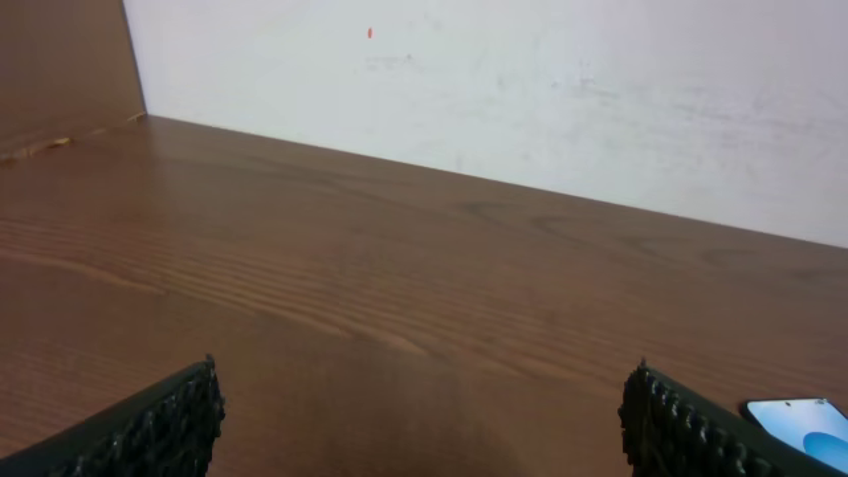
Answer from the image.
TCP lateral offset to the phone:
right 27 centimeters
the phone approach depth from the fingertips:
14 centimeters
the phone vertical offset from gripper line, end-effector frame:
down 18 centimeters
